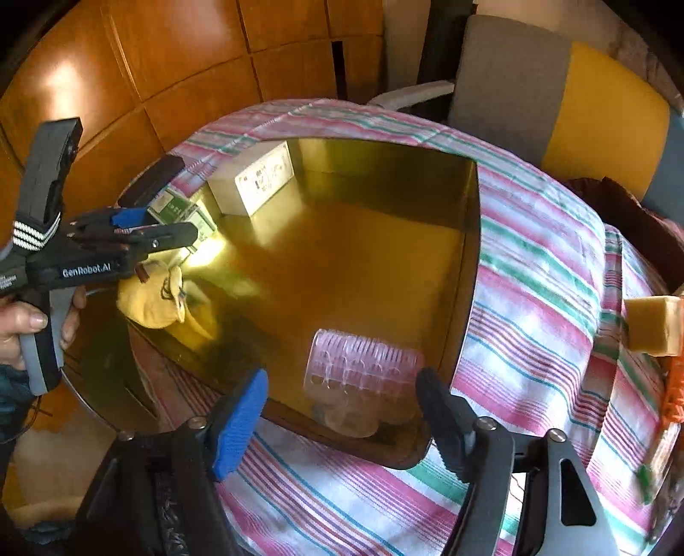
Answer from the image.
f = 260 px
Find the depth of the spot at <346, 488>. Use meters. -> ~0.132 m.
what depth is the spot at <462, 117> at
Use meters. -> ~0.694 m.
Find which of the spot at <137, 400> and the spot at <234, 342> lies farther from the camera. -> The spot at <137, 400>.
